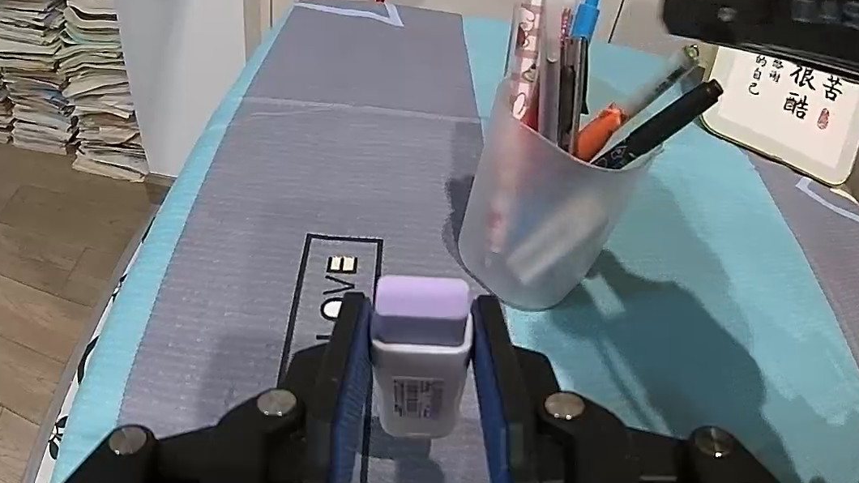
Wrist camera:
Is the claim 'the purple-capped eraser is nearer the camera than the translucent plastic cup' false? No
Which of the purple-capped eraser or the translucent plastic cup could the wrist camera touch with a longer straight move? The translucent plastic cup
